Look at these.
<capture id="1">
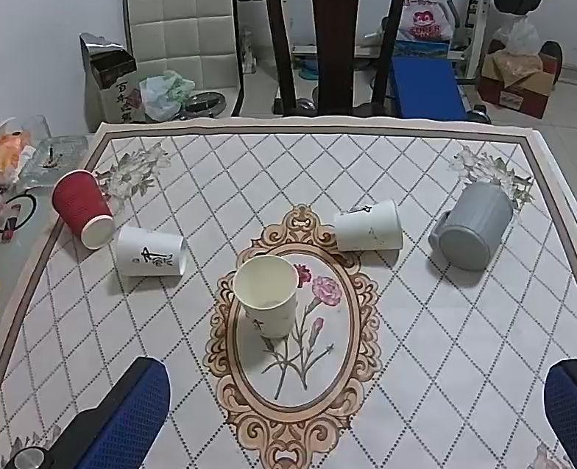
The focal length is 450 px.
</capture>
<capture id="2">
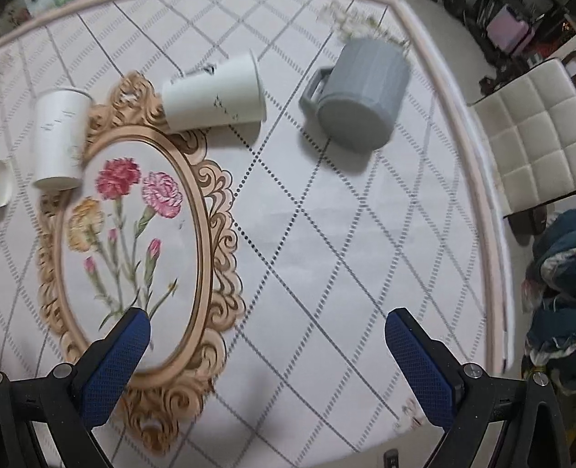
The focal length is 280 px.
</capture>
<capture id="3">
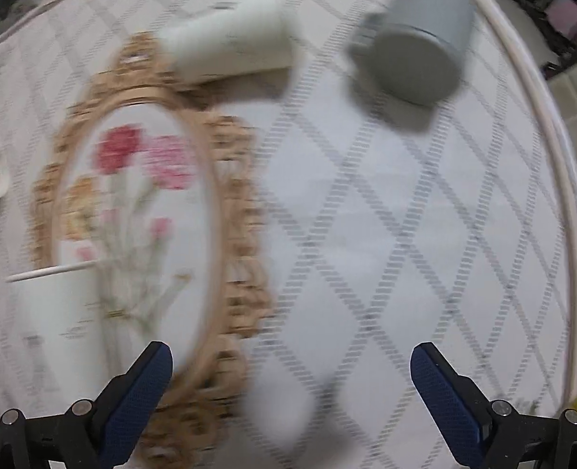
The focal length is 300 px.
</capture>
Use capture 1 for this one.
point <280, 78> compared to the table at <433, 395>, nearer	The table at <433, 395>
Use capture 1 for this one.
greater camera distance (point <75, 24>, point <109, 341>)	Point <75, 24>
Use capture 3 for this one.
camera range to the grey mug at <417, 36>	14.5 centimetres
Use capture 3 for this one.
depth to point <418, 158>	20.6 centimetres
